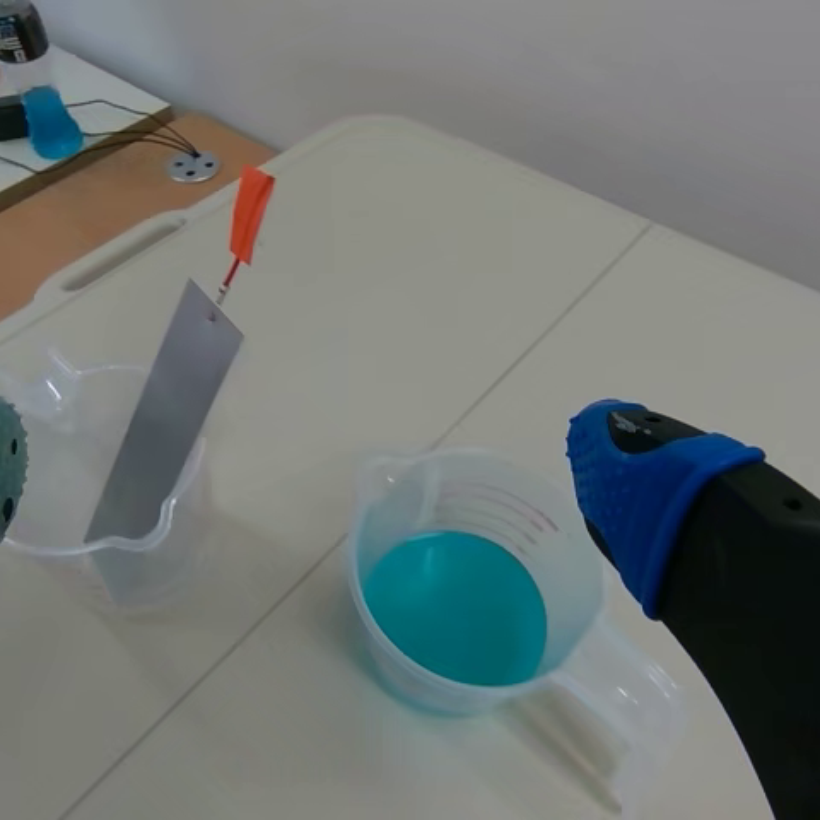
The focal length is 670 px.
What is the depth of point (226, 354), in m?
0.26
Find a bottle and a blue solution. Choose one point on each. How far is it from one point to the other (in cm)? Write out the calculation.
Bottle: at (12, 41), depth ≈ 79.8 cm
Blue solution: at (53, 132), depth ≈ 90.9 cm
Gap in the image plane ≈ 6.5 cm
Depth gap = 90.9 - 79.8 = 11.1 cm
Total distance = √(gap in the image plane² + depth gap²) = √(6.5² + 11.1²) = 12.9 cm
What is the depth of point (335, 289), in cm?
44.6
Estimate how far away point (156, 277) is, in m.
0.45
